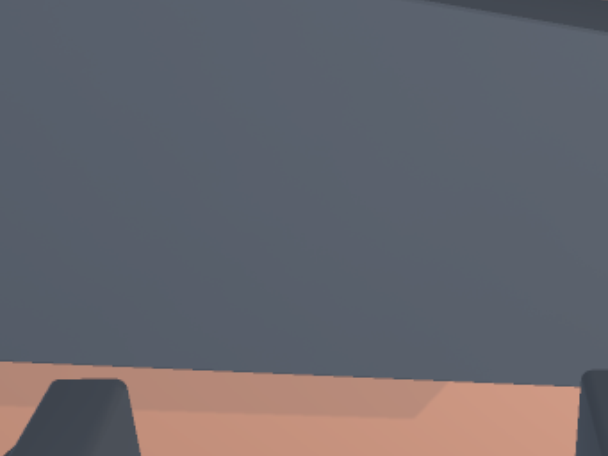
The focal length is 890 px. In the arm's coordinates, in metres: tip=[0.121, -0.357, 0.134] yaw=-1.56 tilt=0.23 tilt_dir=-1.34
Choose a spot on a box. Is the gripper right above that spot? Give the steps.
Box: pixel (273, 154)
Where the gripper would land: (291, 168)
Error right in the picture: about -0.004 m
Error up in the picture: about 0.004 m
Picture right, in the arm's axes = (cos(yaw), sin(yaw)) = (cos(-1.56), sin(-1.56)) = (0.011, -1.000)
Picture up, in the arm's axes = (-sin(yaw), cos(yaw)) = (1.000, 0.011)
Move = error right * picture right + error up * picture up = -0.004 * (0.011, -1.000) + 0.004 * (1.000, 0.011) = (0.004, 0.004) m
Goal = tip + move = (0.121, -0.357) + (0.004, 0.004) = (0.125, -0.353) m
Distance to move = sqrt(0.004^2 + 0.004^2) = 0.006 m
Lined up (within 0.02 m)? 0.006 < 0.02, so yes
